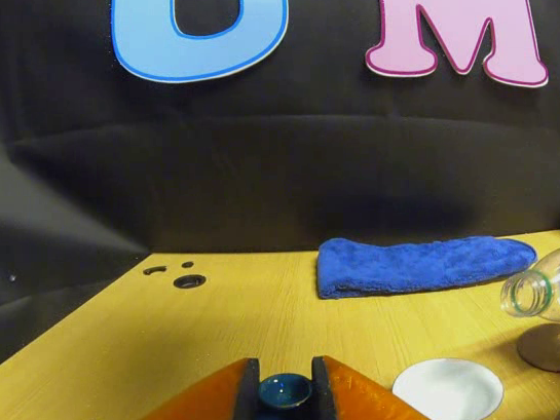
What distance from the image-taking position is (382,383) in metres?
0.25

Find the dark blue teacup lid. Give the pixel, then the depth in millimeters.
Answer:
(284, 394), 115 millimeters

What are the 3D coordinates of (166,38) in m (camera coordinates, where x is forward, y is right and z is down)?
(0.418, -0.172, -0.298)

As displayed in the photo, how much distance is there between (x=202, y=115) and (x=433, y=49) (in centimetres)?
38.8

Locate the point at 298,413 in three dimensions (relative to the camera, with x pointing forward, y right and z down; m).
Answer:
(0.106, 0.007, 0.090)

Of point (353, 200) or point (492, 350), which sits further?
point (353, 200)

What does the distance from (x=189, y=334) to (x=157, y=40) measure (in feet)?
1.56

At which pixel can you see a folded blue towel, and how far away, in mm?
(421, 264), 475 mm

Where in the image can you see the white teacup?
[448, 390]

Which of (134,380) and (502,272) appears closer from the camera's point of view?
(134,380)

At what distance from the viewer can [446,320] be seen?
0.34 m

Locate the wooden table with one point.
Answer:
(236, 317)

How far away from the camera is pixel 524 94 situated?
42.6 cm

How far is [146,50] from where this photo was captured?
16.62 inches

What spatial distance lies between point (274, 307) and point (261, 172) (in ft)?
0.80

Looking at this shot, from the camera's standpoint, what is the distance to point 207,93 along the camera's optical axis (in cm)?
47.2

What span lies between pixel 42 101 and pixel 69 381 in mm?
523

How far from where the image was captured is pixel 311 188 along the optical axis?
0.54 metres

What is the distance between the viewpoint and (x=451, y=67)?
43.0cm

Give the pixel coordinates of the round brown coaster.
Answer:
(555, 346)

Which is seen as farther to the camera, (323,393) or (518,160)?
(518,160)

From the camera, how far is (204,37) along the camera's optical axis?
422mm
